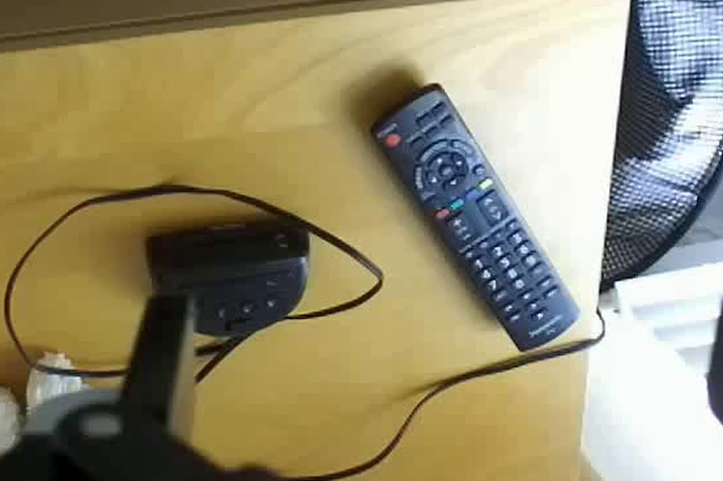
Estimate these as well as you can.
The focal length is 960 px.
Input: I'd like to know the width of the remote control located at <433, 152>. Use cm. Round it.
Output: 5 cm
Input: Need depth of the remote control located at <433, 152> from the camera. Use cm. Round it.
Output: 58 cm
